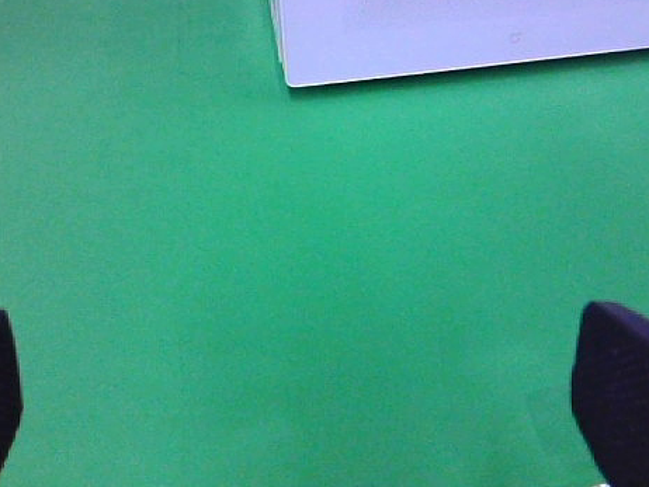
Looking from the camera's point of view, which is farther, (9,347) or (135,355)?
(135,355)

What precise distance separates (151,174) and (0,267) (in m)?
0.119

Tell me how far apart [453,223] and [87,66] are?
1.130 ft

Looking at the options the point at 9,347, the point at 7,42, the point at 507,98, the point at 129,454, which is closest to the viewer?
the point at 9,347

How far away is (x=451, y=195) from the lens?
483mm

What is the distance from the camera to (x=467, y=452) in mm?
377

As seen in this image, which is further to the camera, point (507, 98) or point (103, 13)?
point (103, 13)

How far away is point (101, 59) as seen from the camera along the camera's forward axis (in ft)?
1.940

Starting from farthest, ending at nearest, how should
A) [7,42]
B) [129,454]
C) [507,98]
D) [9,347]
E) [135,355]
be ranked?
[7,42] > [507,98] > [135,355] > [129,454] > [9,347]

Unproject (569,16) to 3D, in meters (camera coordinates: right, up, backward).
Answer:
(0.186, 0.173, -0.523)

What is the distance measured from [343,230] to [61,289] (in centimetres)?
18.7

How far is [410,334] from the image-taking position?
41.9 cm

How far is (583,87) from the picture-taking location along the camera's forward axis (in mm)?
545

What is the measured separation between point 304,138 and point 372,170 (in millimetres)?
62

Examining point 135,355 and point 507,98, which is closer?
point 135,355

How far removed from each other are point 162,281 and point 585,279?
0.867ft

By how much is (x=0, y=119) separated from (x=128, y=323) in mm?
236

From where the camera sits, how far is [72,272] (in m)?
0.454

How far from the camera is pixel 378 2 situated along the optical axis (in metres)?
0.482

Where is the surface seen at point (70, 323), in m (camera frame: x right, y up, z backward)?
(-0.156, -0.049, -0.430)

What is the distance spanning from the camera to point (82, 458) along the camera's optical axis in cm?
38.0

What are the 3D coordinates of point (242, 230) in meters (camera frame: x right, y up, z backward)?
(-0.056, 0.009, -0.471)

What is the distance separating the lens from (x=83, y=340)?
42.3cm
